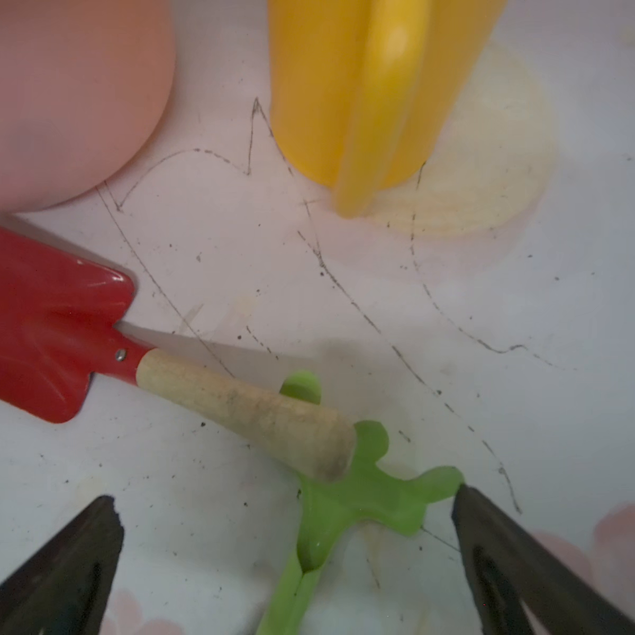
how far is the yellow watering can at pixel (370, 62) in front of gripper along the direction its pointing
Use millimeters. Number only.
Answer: 49
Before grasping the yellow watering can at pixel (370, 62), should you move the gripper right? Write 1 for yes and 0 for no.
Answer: 1
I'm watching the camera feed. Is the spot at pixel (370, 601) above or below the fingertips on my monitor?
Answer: below
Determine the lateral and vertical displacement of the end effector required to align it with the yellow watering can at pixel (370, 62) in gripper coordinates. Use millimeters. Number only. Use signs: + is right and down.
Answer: 22, -100
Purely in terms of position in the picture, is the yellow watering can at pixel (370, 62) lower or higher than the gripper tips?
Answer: higher
